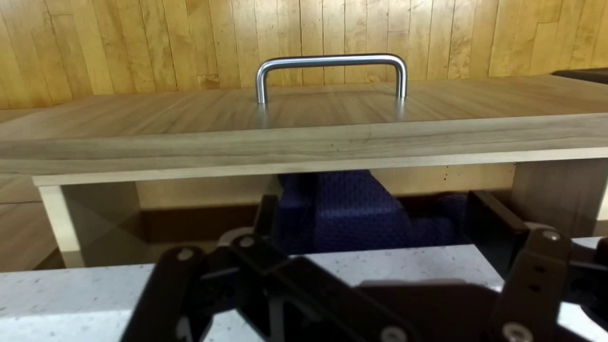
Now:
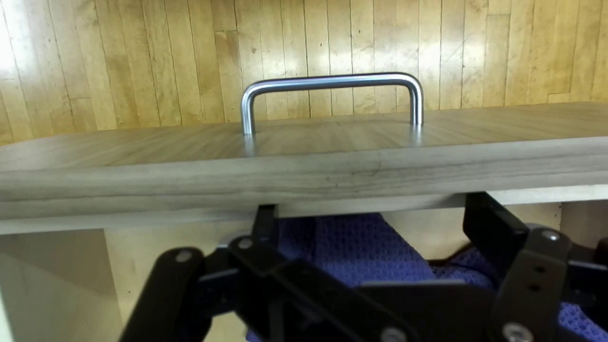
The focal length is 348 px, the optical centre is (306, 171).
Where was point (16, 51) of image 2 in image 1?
out of view
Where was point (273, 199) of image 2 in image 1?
moved
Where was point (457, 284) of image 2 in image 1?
on the gripper
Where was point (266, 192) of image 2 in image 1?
moved
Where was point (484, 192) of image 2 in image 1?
moved
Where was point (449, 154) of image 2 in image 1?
moved
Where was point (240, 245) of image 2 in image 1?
on the gripper
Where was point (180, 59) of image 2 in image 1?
out of view
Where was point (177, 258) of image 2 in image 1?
on the gripper
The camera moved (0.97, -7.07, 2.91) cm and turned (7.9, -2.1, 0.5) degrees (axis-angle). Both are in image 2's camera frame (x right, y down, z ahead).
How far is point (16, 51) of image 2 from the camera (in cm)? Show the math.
Match in image 1: out of view, so can't triangulate
Depth by eye ~ 91.0 cm
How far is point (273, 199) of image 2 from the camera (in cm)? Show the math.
Match in image 1: it moved, so can't triangulate
Depth by eye ~ 14.6 cm
